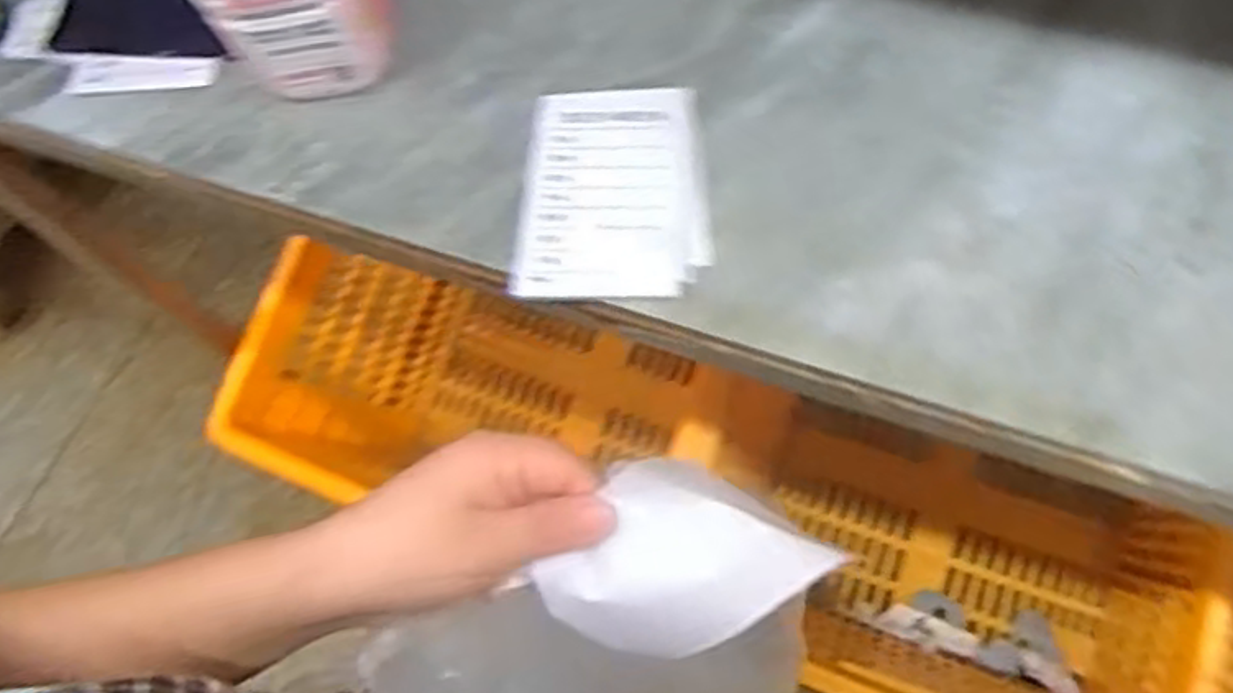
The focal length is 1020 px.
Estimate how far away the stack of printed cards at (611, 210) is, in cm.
55.7
